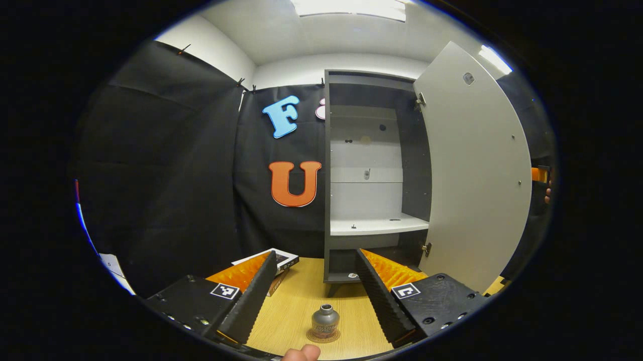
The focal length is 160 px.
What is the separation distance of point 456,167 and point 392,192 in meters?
0.377

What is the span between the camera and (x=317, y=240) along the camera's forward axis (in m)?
0.829

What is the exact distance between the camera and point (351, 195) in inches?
26.14

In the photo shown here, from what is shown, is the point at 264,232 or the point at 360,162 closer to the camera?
the point at 360,162

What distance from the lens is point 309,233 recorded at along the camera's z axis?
2.741 ft

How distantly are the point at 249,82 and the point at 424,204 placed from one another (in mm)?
2229

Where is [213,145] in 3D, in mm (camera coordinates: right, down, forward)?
(-600, -232, 745)

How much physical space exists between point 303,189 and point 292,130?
1.405ft

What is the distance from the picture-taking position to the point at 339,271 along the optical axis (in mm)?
460

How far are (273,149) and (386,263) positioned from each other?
94.1 centimetres

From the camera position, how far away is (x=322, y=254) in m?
0.818

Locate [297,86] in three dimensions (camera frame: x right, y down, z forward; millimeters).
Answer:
(-171, -810, 1006)

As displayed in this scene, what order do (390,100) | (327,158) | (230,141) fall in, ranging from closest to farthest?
(327,158), (390,100), (230,141)

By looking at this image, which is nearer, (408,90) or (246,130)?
(408,90)

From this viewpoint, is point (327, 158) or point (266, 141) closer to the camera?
point (327, 158)

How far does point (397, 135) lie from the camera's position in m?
0.669

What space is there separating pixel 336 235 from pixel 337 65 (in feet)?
6.619

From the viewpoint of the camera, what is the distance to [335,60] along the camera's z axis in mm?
1440

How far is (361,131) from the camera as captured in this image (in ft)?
2.222

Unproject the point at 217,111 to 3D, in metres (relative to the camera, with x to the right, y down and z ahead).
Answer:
(-0.625, -0.489, 0.750)

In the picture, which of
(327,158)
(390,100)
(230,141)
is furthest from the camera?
(230,141)

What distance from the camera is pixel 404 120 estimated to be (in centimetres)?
59.4

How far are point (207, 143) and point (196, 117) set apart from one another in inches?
7.67
